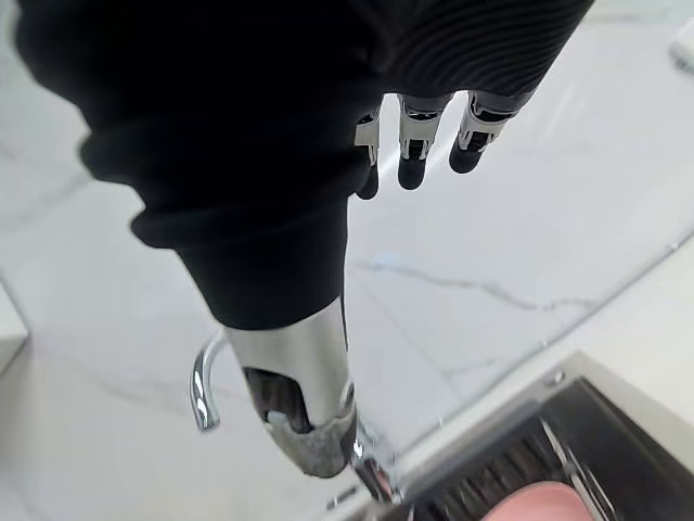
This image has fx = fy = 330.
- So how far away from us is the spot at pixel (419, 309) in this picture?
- 57.6 cm from the camera.
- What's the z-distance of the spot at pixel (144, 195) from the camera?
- 5.3 cm from the camera.
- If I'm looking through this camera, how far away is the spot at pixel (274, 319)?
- It's about 6.2 cm away.
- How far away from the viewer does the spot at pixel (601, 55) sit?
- 52.4 cm or so.
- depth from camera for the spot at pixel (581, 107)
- I'd say 52.7 cm.
